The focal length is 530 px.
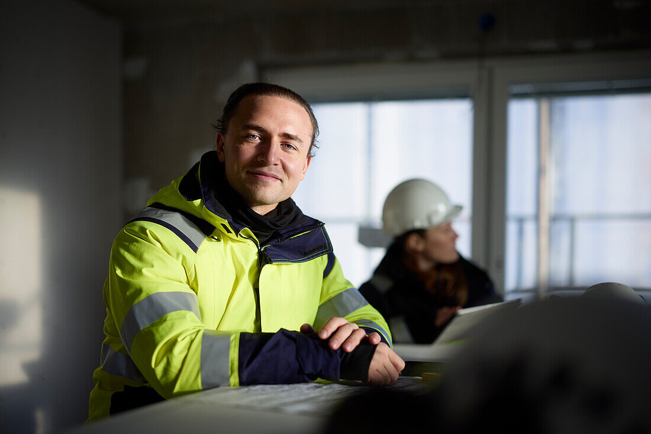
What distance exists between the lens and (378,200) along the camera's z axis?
3930 millimetres

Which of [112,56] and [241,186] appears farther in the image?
[112,56]

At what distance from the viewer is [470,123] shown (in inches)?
149

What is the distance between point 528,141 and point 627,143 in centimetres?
63

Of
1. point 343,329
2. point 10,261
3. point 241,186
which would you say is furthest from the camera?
point 10,261

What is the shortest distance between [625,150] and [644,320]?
3560 millimetres

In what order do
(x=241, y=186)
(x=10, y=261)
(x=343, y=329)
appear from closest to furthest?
(x=343, y=329)
(x=241, y=186)
(x=10, y=261)

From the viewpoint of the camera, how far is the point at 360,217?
396cm

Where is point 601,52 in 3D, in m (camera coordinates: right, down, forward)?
(1.86, -1.10, 3.57)

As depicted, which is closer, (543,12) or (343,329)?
(343,329)

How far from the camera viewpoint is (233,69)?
4.02 m

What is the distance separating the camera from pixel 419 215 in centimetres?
291

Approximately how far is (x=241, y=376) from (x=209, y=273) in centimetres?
33

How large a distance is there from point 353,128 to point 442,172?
2.45 feet

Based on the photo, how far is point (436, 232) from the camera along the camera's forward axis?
9.11 feet

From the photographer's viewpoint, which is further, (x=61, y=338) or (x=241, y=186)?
(x=61, y=338)

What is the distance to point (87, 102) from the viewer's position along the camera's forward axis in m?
3.83

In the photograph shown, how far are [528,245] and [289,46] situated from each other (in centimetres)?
225

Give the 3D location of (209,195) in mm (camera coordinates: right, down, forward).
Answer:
(-269, -50, 1228)

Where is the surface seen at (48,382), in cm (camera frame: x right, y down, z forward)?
(-179, 107, 342)

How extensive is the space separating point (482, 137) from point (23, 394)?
3.42 metres

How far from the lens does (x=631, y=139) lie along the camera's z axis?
3568 mm

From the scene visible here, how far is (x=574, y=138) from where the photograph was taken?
12.0ft
